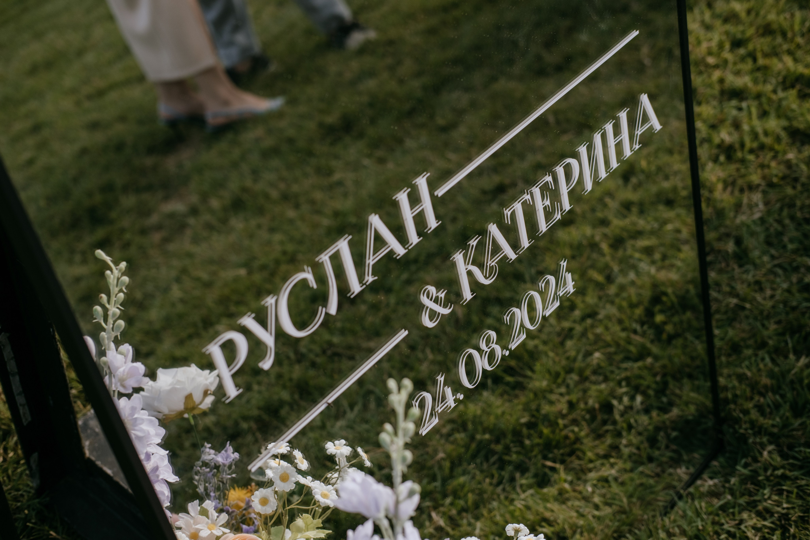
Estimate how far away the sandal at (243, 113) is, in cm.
351.5
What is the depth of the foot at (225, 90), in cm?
349.3
